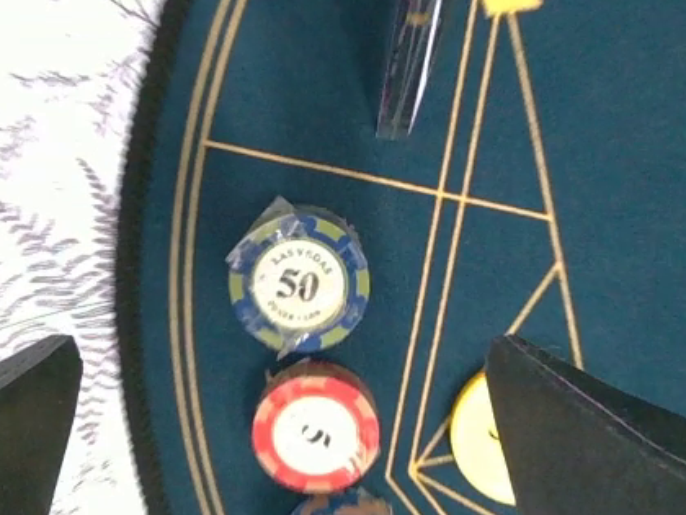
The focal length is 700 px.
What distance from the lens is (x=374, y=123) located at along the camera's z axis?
21.3cm

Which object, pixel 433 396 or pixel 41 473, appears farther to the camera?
pixel 433 396

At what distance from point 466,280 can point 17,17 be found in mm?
162

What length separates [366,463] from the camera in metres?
0.223

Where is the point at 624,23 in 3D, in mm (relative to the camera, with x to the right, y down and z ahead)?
(81, -68, 208)

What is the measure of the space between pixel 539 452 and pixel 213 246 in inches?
5.10

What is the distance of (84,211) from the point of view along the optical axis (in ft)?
0.732

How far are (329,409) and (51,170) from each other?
117mm

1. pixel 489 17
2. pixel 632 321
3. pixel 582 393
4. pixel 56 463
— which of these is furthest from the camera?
pixel 632 321

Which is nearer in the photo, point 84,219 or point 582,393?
point 582,393

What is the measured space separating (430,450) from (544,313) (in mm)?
59

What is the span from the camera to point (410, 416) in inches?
9.22

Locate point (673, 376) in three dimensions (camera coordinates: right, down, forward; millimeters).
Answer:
(106, 38, 232)

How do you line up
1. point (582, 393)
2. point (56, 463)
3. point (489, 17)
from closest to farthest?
point (582, 393) < point (56, 463) < point (489, 17)

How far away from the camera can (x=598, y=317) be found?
0.745 feet

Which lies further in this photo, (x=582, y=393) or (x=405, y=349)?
(x=405, y=349)

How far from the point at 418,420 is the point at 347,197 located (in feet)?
0.256

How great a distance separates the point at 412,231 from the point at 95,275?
0.342 ft

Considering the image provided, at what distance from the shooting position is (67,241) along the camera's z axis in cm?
22.5

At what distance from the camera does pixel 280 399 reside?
21.8cm

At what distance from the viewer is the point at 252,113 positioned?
0.697 ft

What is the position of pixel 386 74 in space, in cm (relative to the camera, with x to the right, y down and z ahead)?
(1.2, -5.4, 20.8)

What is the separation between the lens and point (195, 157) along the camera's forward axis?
215 mm
